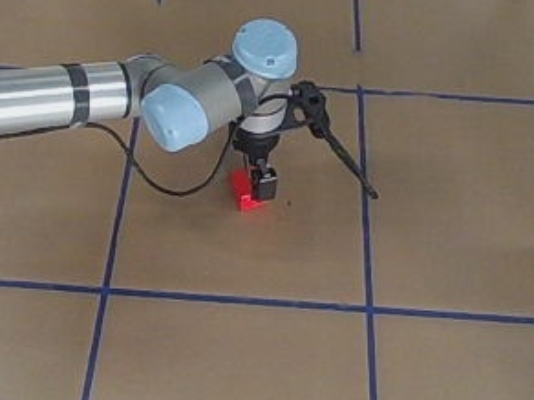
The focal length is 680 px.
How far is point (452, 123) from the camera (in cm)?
119.8
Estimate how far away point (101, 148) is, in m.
1.167
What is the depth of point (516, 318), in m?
1.001
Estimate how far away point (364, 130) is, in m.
1.190
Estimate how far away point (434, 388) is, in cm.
94.4
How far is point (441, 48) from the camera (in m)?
1.300
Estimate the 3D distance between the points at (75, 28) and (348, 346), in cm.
77.3
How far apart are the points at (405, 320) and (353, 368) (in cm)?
10.7
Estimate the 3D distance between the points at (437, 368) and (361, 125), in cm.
41.8
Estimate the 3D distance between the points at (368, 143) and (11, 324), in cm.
64.3
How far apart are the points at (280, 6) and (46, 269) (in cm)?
67.0
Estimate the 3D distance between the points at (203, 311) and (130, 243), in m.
0.159
